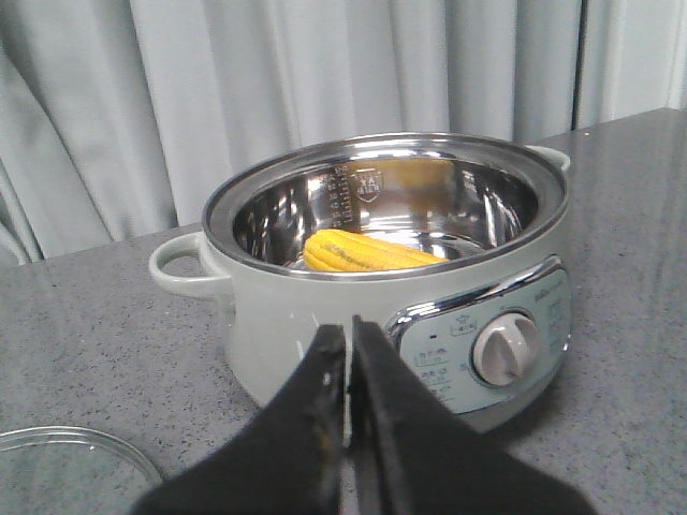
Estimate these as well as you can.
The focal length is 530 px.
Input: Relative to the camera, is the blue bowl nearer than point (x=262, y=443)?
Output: This image doesn't seem to have a blue bowl in it.
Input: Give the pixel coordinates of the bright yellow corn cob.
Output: (x=365, y=254)
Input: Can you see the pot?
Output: yep
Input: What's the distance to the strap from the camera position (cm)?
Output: I can't answer that: there isn't a strap in the photo.
